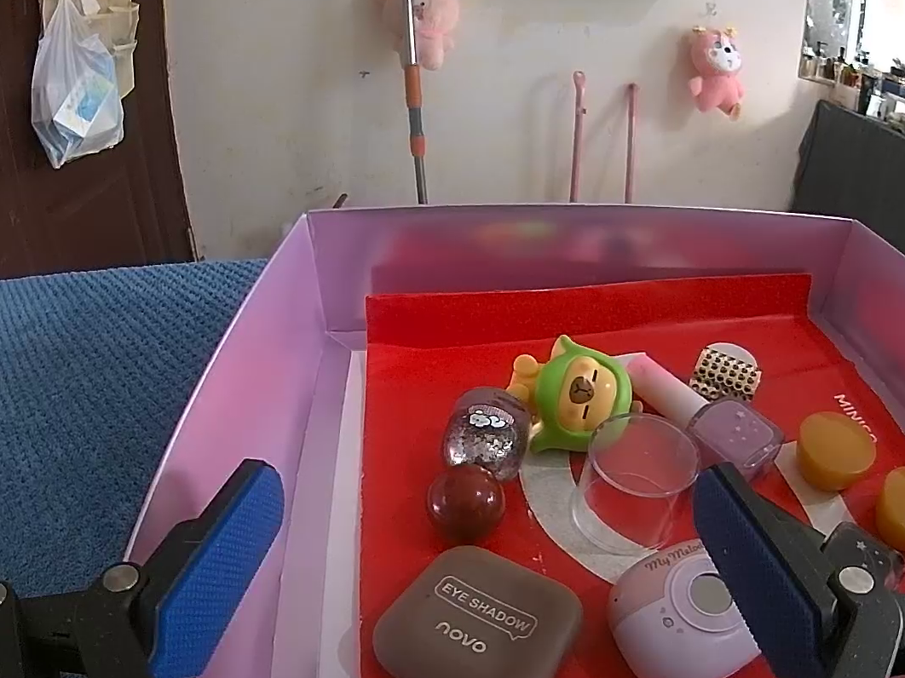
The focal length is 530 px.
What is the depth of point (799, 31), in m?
1.153
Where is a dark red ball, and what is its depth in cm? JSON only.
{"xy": [466, 502], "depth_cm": 15.9}
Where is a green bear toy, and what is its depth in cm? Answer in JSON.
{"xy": [579, 394], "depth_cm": 18.8}
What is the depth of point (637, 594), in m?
0.128
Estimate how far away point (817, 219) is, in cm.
25.6
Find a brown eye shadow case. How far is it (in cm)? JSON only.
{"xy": [479, 634], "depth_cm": 12.0}
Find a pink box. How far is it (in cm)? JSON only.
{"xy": [234, 390], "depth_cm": 14.8}
